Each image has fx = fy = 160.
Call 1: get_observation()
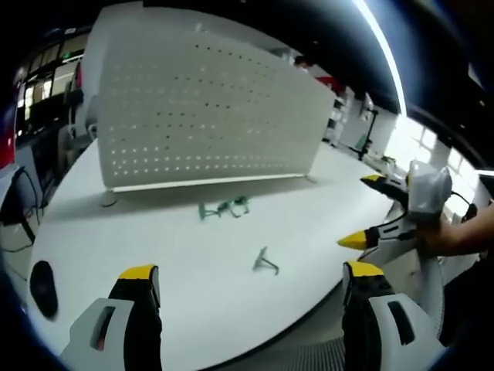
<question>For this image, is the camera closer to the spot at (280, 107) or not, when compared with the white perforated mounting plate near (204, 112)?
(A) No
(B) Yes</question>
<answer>(A)</answer>
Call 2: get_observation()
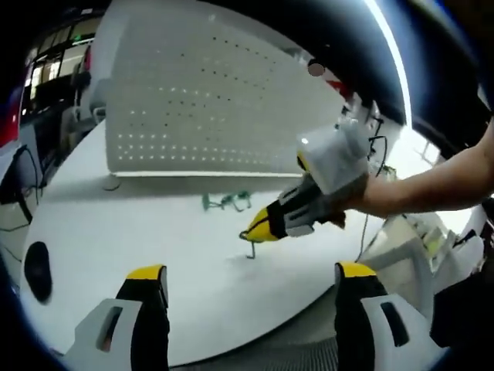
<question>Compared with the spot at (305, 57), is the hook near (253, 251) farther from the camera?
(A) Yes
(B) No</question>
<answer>(B)</answer>
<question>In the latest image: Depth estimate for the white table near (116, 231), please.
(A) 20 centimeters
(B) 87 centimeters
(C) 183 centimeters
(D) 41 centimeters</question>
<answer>(A)</answer>
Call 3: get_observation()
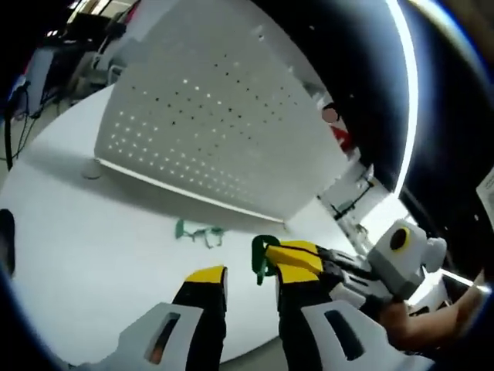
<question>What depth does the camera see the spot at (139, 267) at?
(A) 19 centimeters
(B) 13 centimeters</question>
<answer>(A)</answer>
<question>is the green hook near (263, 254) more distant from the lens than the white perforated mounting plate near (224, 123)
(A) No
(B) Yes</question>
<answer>(A)</answer>
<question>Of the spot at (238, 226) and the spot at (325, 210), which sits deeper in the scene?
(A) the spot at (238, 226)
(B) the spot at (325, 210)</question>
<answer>(B)</answer>
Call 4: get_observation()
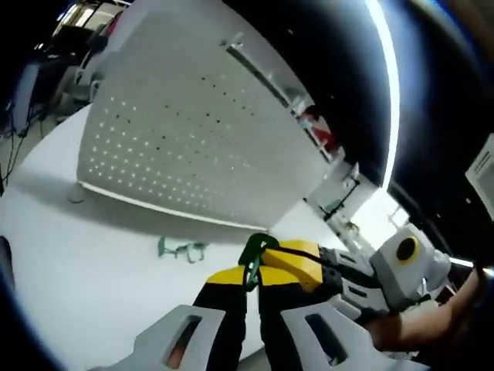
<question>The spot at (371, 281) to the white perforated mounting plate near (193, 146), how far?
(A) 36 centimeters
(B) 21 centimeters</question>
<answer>(A)</answer>
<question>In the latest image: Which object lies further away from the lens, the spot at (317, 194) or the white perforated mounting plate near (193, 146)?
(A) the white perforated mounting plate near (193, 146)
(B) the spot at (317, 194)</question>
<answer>(B)</answer>
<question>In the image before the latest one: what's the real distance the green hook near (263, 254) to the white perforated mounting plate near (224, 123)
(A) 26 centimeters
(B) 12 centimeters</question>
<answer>(A)</answer>
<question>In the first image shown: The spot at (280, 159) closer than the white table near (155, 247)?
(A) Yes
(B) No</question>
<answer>(B)</answer>
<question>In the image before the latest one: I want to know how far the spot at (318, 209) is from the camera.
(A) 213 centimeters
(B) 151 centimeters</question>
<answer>(B)</answer>
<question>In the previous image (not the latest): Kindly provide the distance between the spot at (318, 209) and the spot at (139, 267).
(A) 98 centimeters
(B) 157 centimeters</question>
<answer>(B)</answer>
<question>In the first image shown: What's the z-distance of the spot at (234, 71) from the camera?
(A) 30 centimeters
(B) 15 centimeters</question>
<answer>(A)</answer>
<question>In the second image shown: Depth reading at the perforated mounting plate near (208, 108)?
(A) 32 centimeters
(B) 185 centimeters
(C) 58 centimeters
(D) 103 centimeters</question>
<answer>(A)</answer>
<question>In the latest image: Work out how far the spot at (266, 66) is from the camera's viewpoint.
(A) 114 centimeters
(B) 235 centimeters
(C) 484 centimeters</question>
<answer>(B)</answer>
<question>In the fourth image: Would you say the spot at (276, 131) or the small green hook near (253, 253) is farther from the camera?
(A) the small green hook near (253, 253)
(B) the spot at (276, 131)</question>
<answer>(B)</answer>
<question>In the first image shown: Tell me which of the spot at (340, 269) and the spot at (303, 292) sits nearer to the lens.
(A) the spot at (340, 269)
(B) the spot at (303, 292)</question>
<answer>(B)</answer>
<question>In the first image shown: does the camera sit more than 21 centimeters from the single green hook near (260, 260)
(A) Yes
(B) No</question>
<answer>(A)</answer>
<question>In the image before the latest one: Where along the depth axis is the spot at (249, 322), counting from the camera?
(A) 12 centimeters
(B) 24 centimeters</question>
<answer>(B)</answer>
